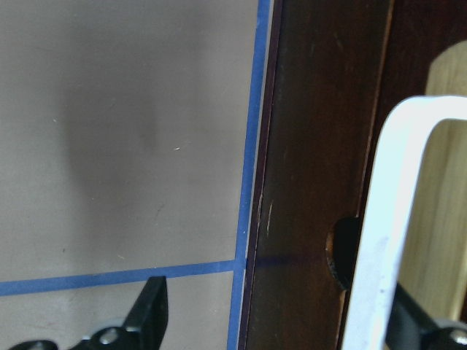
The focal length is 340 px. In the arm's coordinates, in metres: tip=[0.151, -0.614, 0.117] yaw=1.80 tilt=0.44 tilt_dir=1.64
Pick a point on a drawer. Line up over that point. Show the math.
Drawer: at (314, 146)
Spot straight below the gripper: (192, 186)
Offset right in the picture ≈ 0.062 m
Offset up in the picture ≈ 0.038 m
Picture right, in the arm's axes = (cos(yaw), sin(yaw)) = (cos(1.80), sin(1.80)) = (-0.227, 0.974)
Picture up, in the arm's axes = (-sin(yaw), cos(yaw)) = (-0.974, -0.227)
Move = offset right × picture right + offset up × picture up = 0.062 × (-0.227, 0.974) + 0.038 × (-0.974, -0.227) = (-0.051, 0.052) m
Target = tip + move = (0.151, -0.614) + (-0.051, 0.052) = (0.100, -0.562) m
Distance to move = √((-0.051)² + 0.052²) = 0.073 m
Already lined up (within 0.02 m)? 0.073 ≥ 0.02, so no
